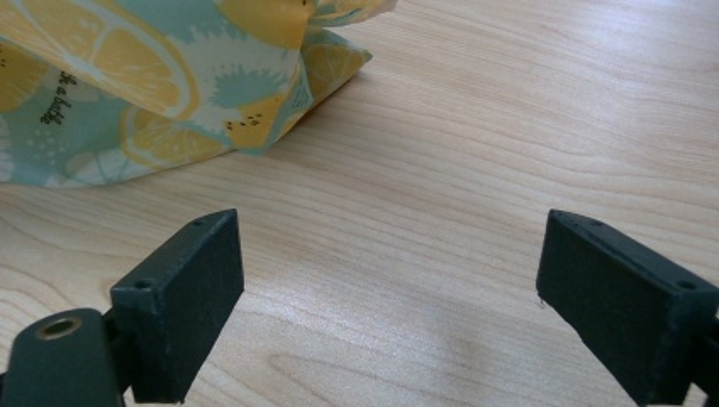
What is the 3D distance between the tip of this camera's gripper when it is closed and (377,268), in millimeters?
26

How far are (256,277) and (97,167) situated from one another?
0.086 metres

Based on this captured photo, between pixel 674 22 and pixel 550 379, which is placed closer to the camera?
pixel 550 379

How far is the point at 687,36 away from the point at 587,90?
0.298 ft

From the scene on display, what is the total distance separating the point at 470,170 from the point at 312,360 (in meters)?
0.099

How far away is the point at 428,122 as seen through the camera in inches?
6.76

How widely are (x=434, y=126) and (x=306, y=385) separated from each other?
12.0cm

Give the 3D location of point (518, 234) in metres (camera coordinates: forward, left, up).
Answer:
(0.142, -0.062, -0.012)

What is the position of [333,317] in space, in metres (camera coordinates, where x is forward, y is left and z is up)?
(0.124, 0.008, -0.038)

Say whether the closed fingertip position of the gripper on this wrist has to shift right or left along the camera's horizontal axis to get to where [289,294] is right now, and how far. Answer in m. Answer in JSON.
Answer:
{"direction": "left", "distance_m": 0.033}

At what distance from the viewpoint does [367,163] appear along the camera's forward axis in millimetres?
158

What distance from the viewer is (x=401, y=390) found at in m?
0.113

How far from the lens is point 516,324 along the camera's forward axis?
0.124 meters

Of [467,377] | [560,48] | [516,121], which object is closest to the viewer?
[467,377]

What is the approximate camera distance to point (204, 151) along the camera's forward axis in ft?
0.509

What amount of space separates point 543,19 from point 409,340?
20.7 centimetres

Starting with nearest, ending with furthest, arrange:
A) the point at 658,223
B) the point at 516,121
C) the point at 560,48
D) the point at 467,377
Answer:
the point at 467,377, the point at 658,223, the point at 516,121, the point at 560,48

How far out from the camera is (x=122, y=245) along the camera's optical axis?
0.137 meters

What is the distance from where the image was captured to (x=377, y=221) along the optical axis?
143 millimetres

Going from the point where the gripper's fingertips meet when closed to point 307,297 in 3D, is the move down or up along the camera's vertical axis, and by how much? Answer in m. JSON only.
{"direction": "down", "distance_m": 0.024}

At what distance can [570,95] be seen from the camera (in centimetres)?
18.4

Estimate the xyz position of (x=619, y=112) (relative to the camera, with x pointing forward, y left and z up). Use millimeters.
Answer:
(179, -129, 45)

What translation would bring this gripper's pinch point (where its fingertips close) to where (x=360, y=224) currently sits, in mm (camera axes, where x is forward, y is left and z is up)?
(30, 8, 0)

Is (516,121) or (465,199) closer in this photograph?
(465,199)

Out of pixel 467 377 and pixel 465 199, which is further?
pixel 465 199

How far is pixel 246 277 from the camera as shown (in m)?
0.131

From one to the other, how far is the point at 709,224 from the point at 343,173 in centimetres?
14.9
